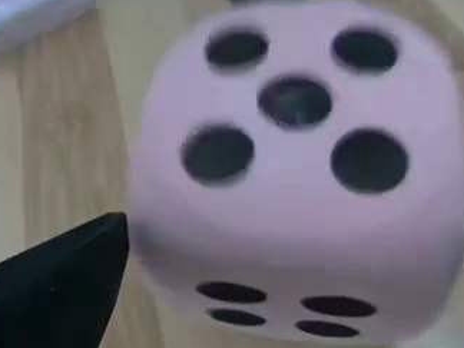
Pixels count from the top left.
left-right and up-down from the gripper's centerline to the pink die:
Left: 2 mm / up: 16 mm.
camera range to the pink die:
96 mm.
